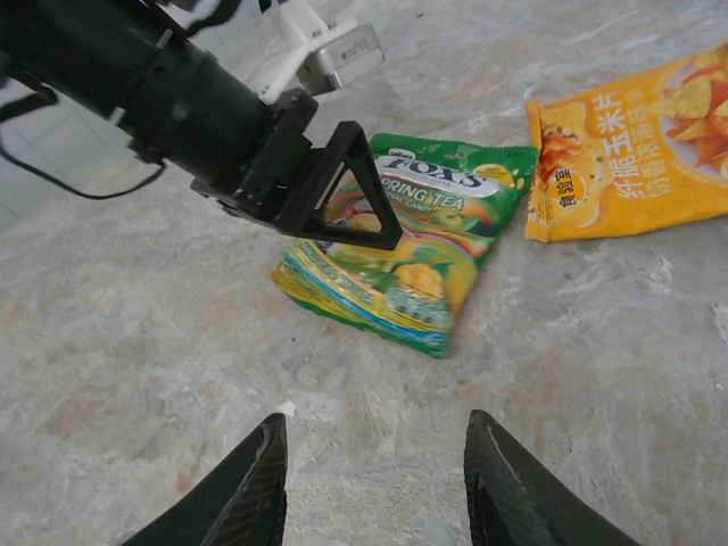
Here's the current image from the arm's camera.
(1) If a robot told to pick up whichever of the green packet at (453,192) or the orange packet at (633,148) is on the left grabbed the wrong one, which did it grab? Return JSON.
Solution: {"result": "the orange packet"}
(2) Facing the camera, which way do I nudge the green packet at (453,192) so it gets nearer the orange packet at (633,148), my right or left? Return JSON.
Solution: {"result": "left"}
